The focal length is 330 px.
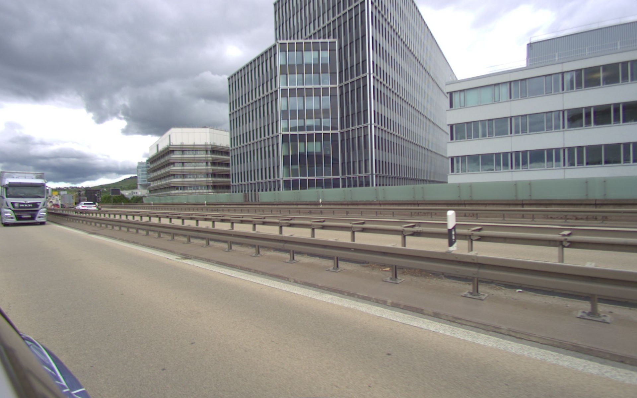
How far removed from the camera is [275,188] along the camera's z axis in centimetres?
6496

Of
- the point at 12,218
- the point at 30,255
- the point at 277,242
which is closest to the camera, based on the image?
the point at 277,242

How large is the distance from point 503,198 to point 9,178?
34.4 meters

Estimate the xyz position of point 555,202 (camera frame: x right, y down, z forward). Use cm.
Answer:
(1215, 23, 1660)

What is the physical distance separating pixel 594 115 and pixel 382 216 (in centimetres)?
2494

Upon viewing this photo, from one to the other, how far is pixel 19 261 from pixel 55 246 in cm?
351

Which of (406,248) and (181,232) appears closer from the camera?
(406,248)

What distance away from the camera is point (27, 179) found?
25625 mm

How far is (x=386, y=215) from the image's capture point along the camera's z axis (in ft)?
77.6

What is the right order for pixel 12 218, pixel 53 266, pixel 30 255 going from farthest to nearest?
pixel 12 218 → pixel 30 255 → pixel 53 266

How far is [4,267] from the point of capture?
27.1ft

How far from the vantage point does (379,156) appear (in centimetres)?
5972

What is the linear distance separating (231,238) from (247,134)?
67165mm

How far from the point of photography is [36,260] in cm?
920

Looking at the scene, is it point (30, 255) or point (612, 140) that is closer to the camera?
point (30, 255)

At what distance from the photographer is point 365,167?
57.9m

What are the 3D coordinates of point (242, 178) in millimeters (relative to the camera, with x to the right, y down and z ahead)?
(-16735, -4326, 77259)

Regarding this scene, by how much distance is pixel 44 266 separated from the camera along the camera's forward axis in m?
8.32

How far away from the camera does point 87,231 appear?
1872 cm

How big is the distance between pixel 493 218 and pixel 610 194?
5.15 metres

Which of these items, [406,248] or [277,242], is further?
[406,248]

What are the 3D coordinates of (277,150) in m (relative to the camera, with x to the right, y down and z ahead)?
(-7.12, -9.03, 64.54)

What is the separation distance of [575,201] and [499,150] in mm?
21644
